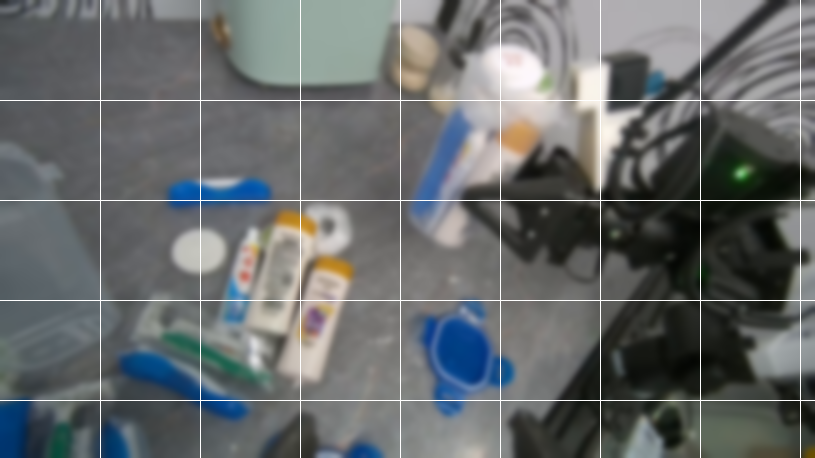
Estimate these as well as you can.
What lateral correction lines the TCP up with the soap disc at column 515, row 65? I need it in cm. With respect to the gripper tips, the lateral displacement of the soap disc at column 515, row 65 is 7.4 centimetres right.
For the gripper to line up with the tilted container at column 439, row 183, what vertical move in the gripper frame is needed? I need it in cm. The gripper's vertical error to the tilted container at column 439, row 183, expressed in its own frame, is 1.5 centimetres up.
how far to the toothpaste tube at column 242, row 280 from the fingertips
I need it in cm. The gap from the gripper tips to the toothpaste tube at column 242, row 280 is around 27.0 centimetres.
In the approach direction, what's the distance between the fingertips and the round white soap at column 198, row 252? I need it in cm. Along the gripper's pointing direction, the round white soap at column 198, row 252 lies ahead of the fingertips by 20.8 centimetres.
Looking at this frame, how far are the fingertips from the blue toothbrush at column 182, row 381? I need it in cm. The distance from the fingertips to the blue toothbrush at column 182, row 381 is 24.7 centimetres.
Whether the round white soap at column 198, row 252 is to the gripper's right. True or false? false
